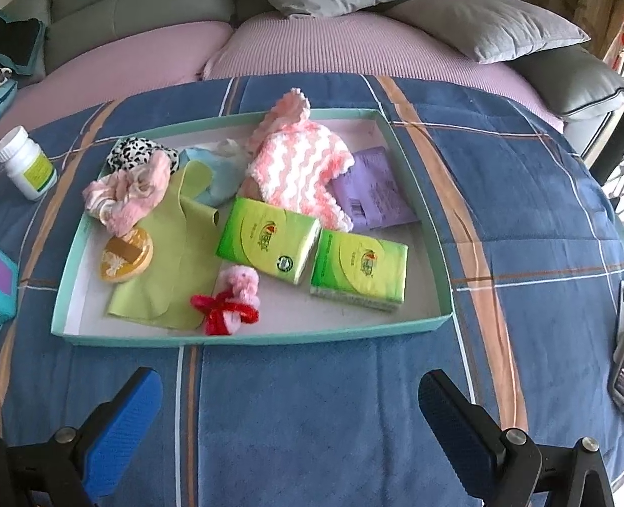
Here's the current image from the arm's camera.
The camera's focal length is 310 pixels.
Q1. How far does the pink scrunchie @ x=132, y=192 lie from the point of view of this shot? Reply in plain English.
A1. 20.7 cm, roughly.

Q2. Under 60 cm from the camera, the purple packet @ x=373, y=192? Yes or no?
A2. Yes.

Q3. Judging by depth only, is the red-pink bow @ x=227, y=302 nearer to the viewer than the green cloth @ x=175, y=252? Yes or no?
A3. Yes.

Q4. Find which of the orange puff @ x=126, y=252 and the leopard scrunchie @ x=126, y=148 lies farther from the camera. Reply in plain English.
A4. The leopard scrunchie, by depth.

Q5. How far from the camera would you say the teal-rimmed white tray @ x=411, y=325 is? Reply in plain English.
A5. I'd estimate 18.3 cm.

